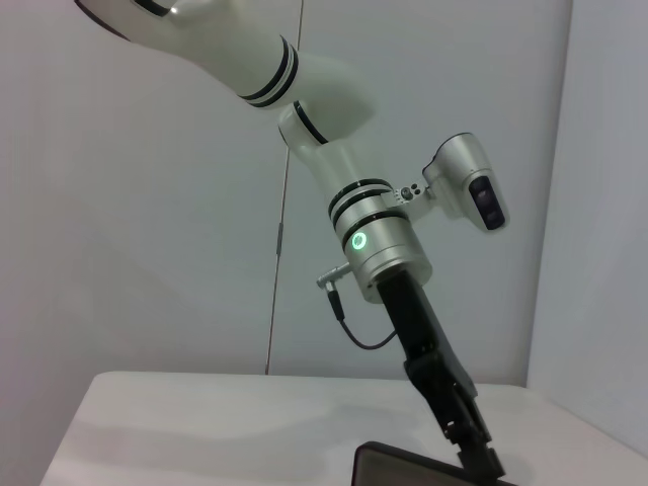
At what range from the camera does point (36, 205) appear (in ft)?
2.354

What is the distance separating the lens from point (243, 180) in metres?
0.749

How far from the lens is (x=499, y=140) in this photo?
0.801 metres

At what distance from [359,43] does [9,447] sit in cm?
63.7

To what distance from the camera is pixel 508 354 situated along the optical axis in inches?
32.64

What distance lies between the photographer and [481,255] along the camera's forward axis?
2.668 feet

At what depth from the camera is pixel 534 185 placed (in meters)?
0.814

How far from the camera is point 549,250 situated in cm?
81.4

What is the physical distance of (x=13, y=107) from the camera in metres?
0.710

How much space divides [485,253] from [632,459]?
296mm

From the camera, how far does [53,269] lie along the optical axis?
2.372 ft

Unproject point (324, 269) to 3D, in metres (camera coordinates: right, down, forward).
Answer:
(-0.008, 0.032, 0.773)

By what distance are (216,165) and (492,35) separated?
38.6 centimetres

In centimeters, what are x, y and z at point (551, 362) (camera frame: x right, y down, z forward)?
(28.2, 15.1, 79.0)

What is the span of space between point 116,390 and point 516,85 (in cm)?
60.8

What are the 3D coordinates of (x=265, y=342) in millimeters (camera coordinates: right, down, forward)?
(-82, 123, 770)

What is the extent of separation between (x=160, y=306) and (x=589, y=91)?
0.585 metres

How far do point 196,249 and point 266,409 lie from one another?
0.215 m
